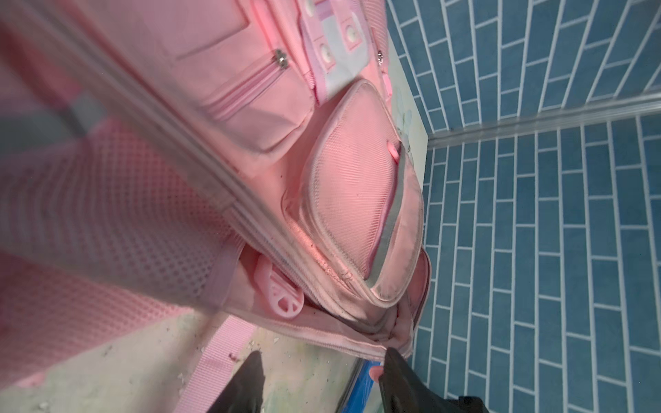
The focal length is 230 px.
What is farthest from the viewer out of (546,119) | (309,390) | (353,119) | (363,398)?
(546,119)

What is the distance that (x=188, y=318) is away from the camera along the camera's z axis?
6.69 inches

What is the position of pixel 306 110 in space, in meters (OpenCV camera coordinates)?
(-0.012, -0.084, 0.180)

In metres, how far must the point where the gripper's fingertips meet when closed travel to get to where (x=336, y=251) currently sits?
0.076

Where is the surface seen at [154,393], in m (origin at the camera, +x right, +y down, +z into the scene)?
(-0.111, 0.104, 0.154)

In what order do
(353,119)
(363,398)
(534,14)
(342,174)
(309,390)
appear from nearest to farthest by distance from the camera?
(342,174)
(353,119)
(309,390)
(363,398)
(534,14)

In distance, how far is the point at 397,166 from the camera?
0.272 metres

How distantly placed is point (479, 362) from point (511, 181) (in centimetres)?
44.1

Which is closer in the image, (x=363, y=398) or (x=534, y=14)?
(x=363, y=398)

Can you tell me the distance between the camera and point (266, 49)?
154 mm

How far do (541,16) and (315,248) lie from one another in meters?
0.594

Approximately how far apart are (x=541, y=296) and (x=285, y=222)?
659mm

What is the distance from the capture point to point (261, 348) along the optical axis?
22.5 cm

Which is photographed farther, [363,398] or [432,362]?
[432,362]

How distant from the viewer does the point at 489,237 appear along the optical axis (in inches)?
24.03

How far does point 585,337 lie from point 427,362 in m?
0.323

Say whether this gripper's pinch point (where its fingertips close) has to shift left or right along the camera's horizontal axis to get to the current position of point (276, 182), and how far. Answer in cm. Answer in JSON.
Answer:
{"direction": "left", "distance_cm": 2.9}

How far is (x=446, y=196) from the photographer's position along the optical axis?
70.4cm

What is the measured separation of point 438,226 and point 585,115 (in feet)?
1.317

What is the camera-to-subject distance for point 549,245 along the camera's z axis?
0.537m

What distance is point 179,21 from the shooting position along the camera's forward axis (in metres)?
0.113

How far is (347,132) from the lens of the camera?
204 millimetres

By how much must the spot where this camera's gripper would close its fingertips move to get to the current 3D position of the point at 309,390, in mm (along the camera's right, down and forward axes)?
(-14, 139, 192)

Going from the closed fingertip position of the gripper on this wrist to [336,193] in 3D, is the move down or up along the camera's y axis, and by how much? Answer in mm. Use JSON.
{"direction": "up", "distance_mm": 74}

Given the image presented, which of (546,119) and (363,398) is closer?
(363,398)

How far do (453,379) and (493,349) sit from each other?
0.382 feet

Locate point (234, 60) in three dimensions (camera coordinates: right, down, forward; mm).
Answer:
(-50, -89, 134)
